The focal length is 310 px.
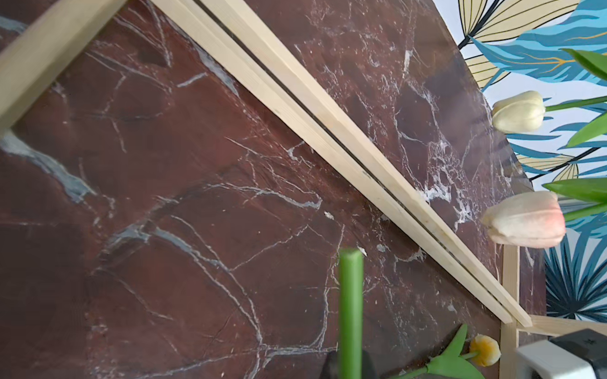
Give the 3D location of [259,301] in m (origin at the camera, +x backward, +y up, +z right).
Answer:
(-0.210, -0.069, -0.027)

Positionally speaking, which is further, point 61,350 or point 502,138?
point 502,138

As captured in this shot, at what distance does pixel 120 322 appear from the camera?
0.165 meters

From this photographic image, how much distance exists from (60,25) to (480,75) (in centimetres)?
63.6

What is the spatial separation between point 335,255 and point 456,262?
0.559ft

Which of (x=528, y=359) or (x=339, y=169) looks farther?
(x=339, y=169)

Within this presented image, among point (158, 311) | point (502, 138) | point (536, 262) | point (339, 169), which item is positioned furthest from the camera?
point (536, 262)

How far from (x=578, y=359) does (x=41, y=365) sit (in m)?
0.236

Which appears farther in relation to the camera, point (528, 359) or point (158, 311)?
point (158, 311)

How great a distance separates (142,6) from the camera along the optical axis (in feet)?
0.630

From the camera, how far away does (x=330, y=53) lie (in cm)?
29.0

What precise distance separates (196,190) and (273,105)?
0.076 meters

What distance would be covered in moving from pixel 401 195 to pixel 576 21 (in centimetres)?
47.1

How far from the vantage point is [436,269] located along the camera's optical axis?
0.357 m

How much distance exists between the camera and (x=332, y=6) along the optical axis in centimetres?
30.1

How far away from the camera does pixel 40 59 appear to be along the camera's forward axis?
0.142 meters

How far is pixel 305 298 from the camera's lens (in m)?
0.233

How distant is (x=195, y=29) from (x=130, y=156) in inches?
3.11

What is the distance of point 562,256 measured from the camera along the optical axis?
70.9cm

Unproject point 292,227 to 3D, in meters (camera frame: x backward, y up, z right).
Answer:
(-0.235, -0.027, -0.006)

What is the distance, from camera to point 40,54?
14.2 cm

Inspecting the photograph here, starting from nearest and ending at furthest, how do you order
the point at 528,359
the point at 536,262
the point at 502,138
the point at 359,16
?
the point at 528,359 < the point at 359,16 < the point at 502,138 < the point at 536,262

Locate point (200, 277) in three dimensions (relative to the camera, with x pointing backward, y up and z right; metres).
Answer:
(-0.190, -0.048, -0.058)
